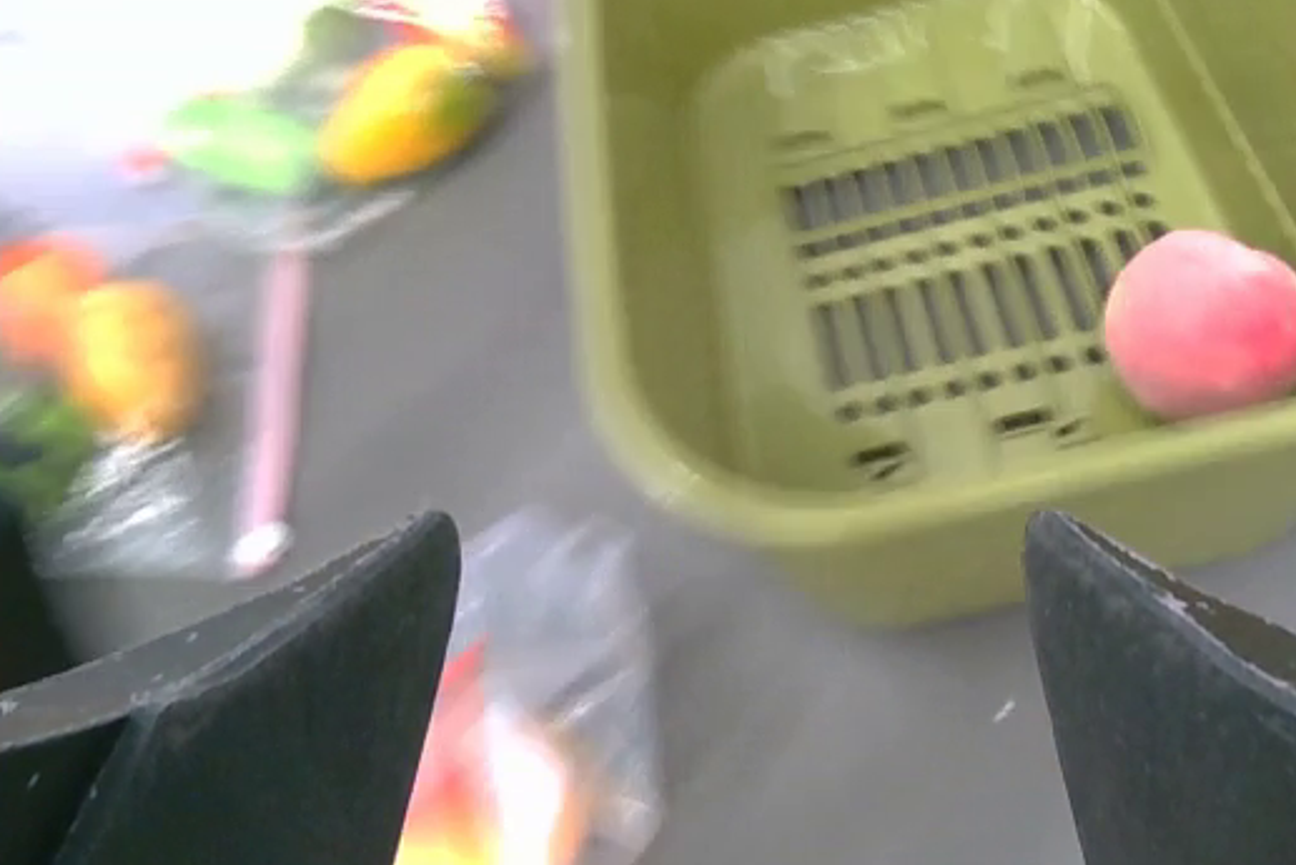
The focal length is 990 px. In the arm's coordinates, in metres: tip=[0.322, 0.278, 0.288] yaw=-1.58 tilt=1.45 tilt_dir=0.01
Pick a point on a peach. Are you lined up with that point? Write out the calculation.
Peach: pixel (1212, 327)
Spot straight below the gripper: (881, 833)
Offset right in the image ~ 0.144 m
Offset up in the image ~ 0.160 m
Image right, in the arm's axes = (cos(yaw), sin(yaw)) = (cos(-1.58), sin(-1.58)) = (-0.009, -1.000)
Image up, in the arm's axes = (-sin(yaw), cos(yaw)) = (1.000, -0.009)
Move = offset right * image right + offset up * image up = 0.144 * (-0.009, -1.000) + 0.160 * (1.000, -0.009) = (0.159, -0.145) m
Goal = tip + move = (0.322, 0.278) + (0.159, -0.145) = (0.481, 0.133) m
Distance to move = sqrt(0.159**2 + (-0.145)**2) = 0.215 m
Lined up (within 0.02 m)? 0.215 >= 0.02, so no
